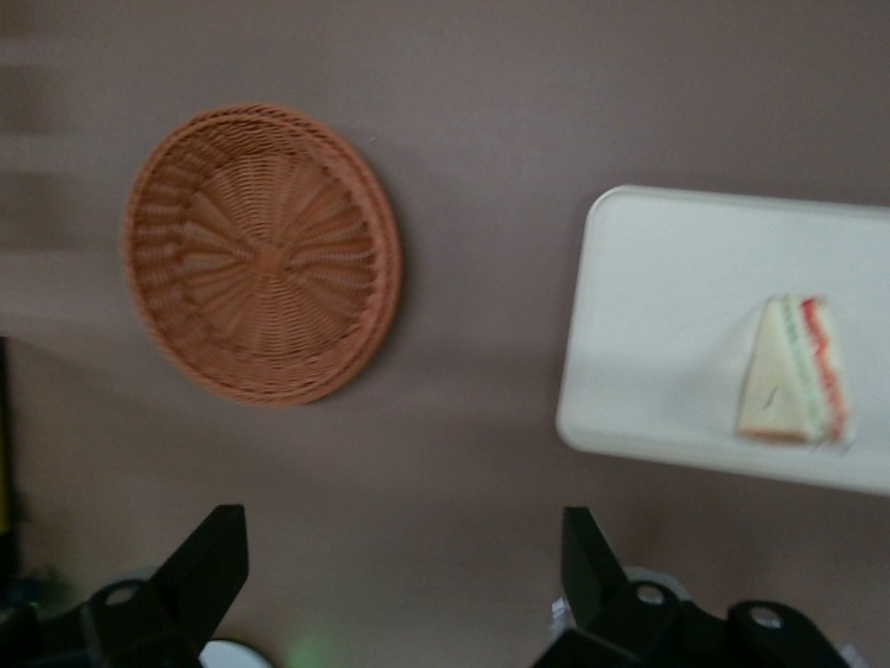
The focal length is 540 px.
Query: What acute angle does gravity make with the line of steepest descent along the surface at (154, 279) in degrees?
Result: 34
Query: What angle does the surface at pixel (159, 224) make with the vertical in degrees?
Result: 37
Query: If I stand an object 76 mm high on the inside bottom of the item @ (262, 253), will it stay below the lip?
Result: no
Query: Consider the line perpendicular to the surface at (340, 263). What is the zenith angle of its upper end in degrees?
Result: 4
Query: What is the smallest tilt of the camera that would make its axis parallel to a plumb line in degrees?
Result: 14
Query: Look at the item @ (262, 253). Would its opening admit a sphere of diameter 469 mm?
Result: no
